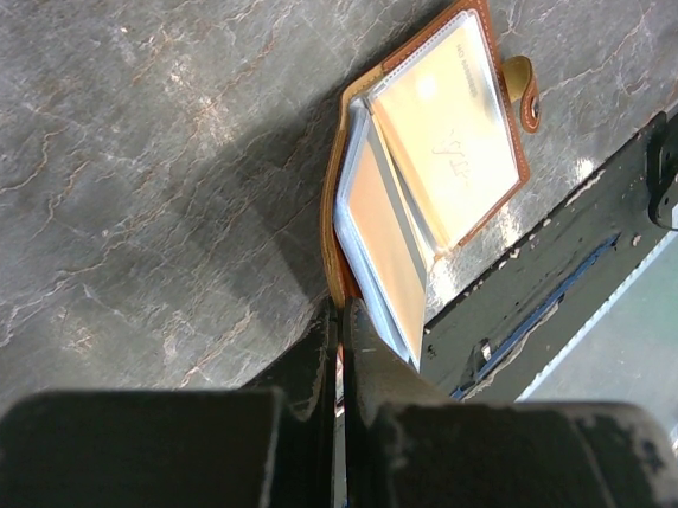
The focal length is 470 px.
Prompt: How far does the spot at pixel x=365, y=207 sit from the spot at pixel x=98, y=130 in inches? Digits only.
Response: 3.3

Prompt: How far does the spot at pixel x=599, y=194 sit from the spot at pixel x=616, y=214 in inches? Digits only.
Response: 1.4

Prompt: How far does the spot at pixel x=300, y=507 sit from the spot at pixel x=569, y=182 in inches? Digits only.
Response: 11.3

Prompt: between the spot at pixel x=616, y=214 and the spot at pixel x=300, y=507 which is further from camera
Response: spot at pixel x=616, y=214

